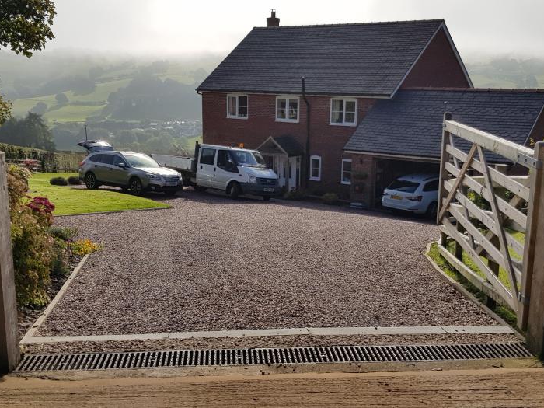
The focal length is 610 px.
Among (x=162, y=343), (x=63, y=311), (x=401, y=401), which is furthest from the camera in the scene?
(x=63, y=311)

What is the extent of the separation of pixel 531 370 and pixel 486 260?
3.43 metres

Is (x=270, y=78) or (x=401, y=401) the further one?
(x=270, y=78)

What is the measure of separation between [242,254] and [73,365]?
5583 millimetres

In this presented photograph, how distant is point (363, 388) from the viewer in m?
4.84

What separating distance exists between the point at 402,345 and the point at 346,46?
32178 millimetres

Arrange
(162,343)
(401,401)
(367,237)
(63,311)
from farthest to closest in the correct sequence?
(367,237), (63,311), (162,343), (401,401)

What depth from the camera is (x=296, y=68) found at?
3608 centimetres

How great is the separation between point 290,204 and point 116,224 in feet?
41.4

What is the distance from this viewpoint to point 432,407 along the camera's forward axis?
452 centimetres

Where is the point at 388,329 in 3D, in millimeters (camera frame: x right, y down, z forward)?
(1257, 1352, 6491)

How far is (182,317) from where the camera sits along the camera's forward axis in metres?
7.04

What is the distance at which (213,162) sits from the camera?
26.4 meters

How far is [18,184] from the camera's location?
716cm

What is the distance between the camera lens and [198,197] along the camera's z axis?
25283mm

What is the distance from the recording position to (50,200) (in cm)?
1823

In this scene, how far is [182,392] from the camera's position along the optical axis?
15.7 feet

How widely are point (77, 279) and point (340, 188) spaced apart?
25.5m

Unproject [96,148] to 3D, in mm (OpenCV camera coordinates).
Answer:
(-11031, -3525, 38241)

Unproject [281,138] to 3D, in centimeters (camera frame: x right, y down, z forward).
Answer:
(56, -372, 3446)

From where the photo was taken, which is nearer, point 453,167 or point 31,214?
point 31,214

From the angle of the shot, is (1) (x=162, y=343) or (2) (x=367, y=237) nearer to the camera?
(1) (x=162, y=343)

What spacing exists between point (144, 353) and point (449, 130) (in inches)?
228
